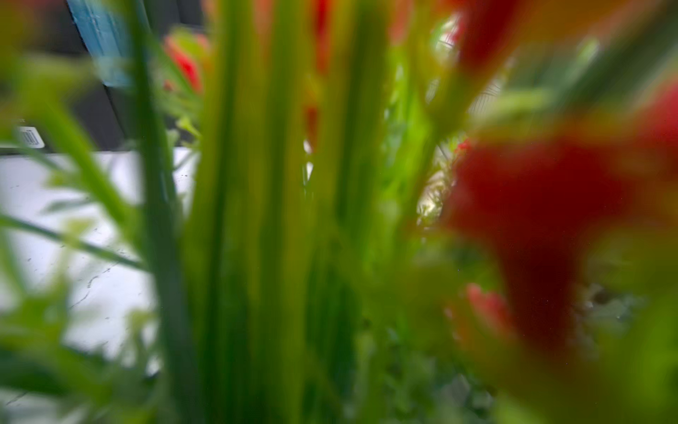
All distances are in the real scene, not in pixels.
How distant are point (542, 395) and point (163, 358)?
0.095 m

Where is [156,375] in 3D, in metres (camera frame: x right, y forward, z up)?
(-0.074, 0.099, -0.066)

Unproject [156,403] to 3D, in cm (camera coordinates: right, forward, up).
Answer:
(-4.7, 6.2, -4.8)

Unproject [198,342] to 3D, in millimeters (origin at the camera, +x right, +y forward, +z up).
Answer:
(-36, 62, -33)

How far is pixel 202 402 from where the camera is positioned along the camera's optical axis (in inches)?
2.48

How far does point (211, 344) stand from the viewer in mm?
64

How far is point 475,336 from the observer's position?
6.8 centimetres

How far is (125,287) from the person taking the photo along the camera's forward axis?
0.488ft

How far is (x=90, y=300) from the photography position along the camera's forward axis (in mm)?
139

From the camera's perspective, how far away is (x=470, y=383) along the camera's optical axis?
0.084 m

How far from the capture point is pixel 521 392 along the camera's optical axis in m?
0.062

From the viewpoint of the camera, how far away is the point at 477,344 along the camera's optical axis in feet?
0.221

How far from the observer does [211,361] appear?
64mm

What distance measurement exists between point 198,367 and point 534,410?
0.085 metres
